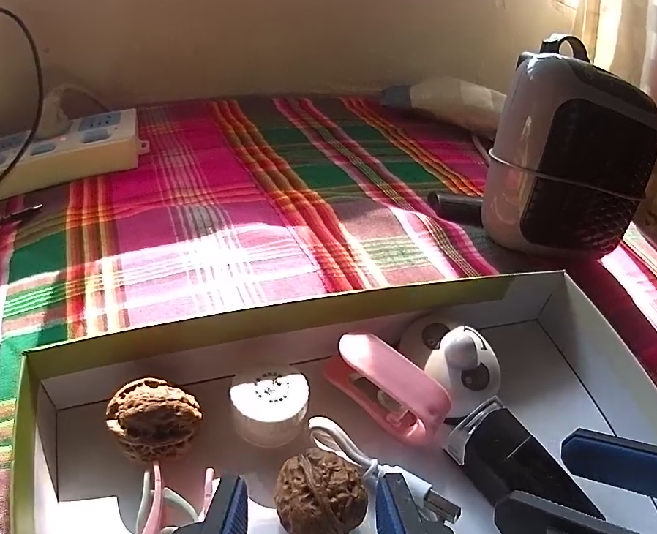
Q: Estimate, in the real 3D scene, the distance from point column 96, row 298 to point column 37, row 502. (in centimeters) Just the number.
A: 11.3
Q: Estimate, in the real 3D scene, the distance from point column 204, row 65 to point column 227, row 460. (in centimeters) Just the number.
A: 39.8
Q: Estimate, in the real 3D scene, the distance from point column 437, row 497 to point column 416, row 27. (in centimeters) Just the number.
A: 49.8
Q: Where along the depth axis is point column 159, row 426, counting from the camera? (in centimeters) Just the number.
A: 12.6
